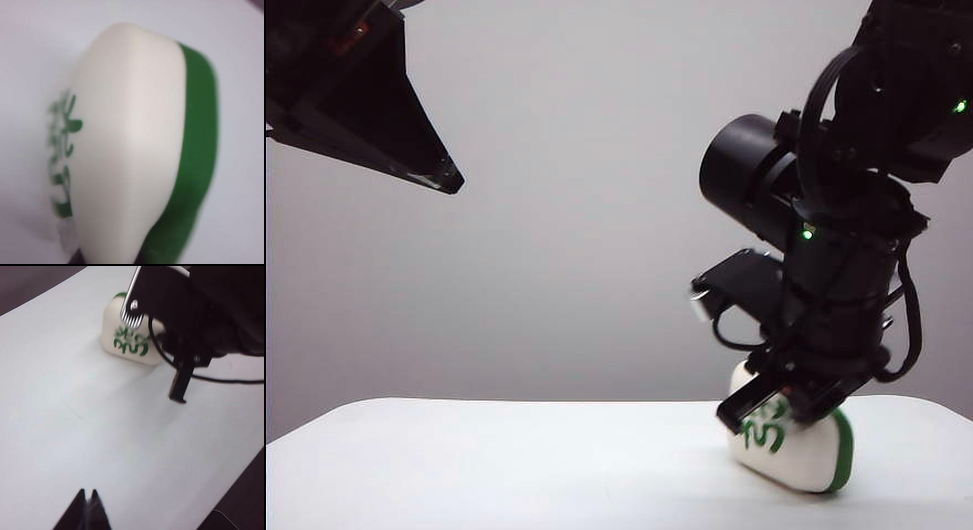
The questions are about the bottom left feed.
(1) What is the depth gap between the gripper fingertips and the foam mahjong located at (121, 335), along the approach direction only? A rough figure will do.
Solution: 28 centimeters.
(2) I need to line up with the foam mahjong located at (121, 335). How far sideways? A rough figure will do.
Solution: Right 2 centimeters.
